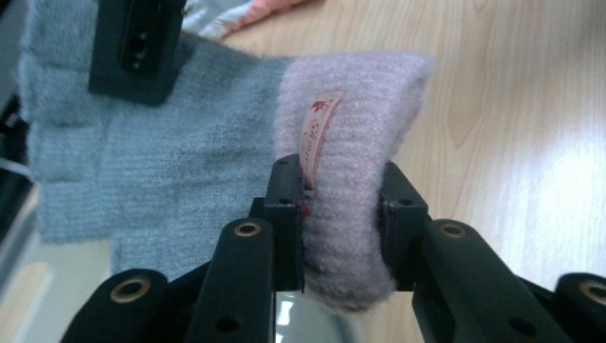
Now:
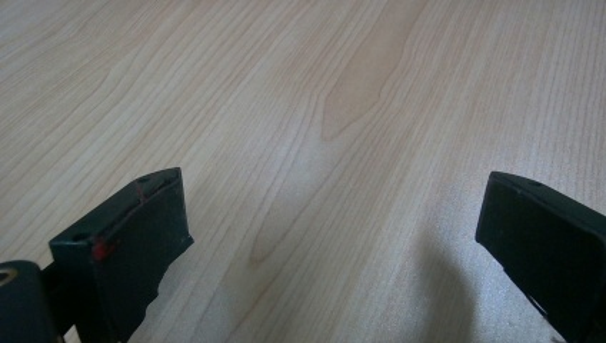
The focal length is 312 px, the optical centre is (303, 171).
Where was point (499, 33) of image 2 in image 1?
[551, 34]
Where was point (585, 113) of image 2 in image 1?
out of view
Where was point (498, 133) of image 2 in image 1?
[568, 107]
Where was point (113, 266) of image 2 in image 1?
on the gripper
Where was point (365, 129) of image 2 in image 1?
[481, 127]
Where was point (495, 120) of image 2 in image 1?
[564, 99]
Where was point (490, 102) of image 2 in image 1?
[557, 88]
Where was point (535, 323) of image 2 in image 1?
out of view
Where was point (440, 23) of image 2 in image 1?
[506, 39]
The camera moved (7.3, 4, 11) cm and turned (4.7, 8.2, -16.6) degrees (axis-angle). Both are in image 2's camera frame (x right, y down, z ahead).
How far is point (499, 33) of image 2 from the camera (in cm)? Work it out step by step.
In image 1: (551, 34)
Lens distortion: small
Corrected for the turn = (551, 34) rotated by (-4.7, -8.2, 16.6) degrees = (502, 136)
Parallax in y = 136 − 33 = 103 px
Pixels from centre = 136 − 171 = -35 px
Depth = (focal length × move down − pixels from centre × move ahead) / parallax = (312 × 4 − (-35) × 11) / 103 = (1248 − (-385)) / 103 = 1633 / 103 = 15.9 cm
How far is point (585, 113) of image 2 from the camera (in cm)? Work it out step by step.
In image 1: out of view, so can't triangulate
Depth ≈ 12.9 cm
